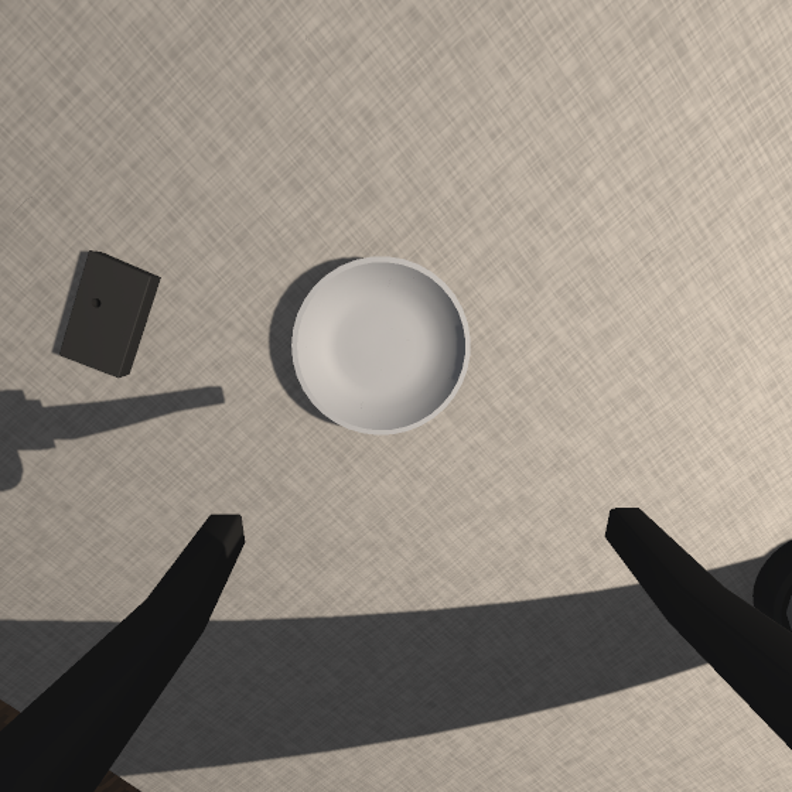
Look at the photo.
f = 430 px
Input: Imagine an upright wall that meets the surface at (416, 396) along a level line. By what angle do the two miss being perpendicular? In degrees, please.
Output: 35°
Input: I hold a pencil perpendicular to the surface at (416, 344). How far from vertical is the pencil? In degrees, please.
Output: 0°
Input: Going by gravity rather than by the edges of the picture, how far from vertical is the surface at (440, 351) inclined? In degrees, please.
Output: 57°
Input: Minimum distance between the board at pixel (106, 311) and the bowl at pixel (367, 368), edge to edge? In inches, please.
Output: 3.2 in
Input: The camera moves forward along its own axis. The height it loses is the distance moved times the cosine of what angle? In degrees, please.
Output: 14°
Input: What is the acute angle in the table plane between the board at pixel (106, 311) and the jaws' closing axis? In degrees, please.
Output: 66°
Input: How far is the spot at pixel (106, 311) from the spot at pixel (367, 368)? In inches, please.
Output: 5.8 in
